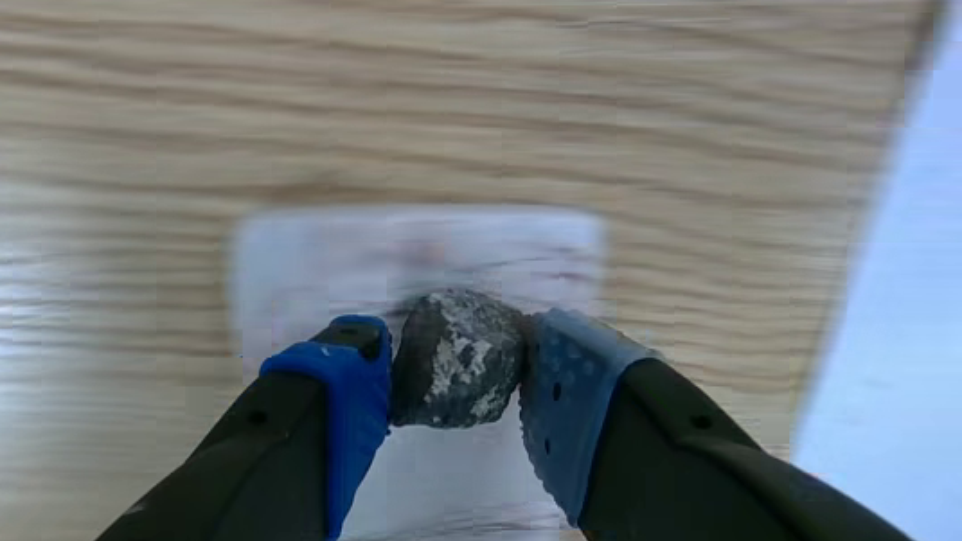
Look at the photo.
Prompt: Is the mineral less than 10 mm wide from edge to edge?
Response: no

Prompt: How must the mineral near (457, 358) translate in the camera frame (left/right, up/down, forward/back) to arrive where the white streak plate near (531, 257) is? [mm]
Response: 11 mm to the right / 17 mm up / 7 mm back

